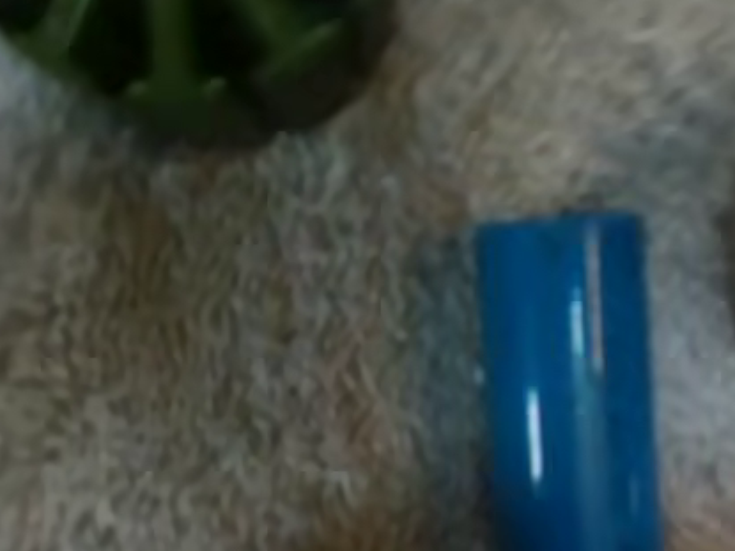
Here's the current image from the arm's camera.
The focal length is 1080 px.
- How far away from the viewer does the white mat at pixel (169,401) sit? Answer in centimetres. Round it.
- 12 centimetres
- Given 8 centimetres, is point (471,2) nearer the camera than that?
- nope
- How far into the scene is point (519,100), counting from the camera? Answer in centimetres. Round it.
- 12 centimetres
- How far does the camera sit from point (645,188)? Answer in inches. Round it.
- 5 inches
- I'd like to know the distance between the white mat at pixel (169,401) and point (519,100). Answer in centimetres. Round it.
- 5 centimetres
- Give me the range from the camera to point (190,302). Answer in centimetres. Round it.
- 12 centimetres
